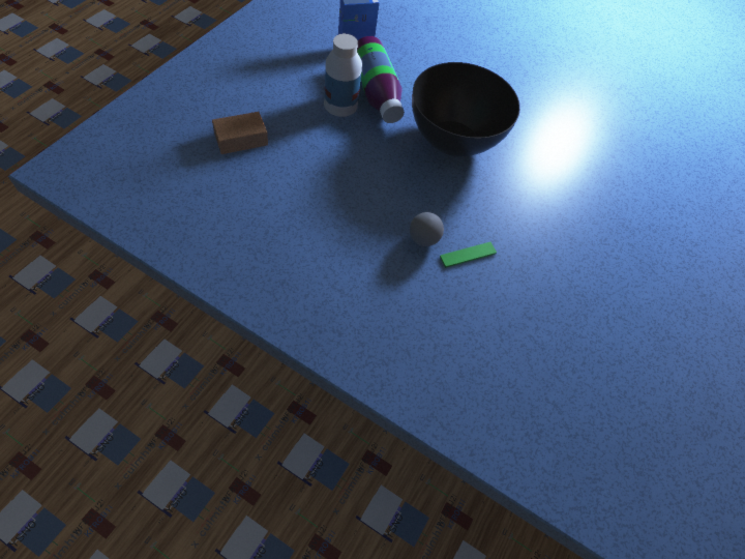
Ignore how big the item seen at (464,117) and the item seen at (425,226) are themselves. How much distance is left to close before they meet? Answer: approximately 9.3 cm
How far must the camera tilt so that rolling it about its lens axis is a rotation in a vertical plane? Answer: approximately 58°
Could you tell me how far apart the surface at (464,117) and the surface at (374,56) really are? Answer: approximately 14.8 cm
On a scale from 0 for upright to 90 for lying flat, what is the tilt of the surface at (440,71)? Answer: approximately 8°
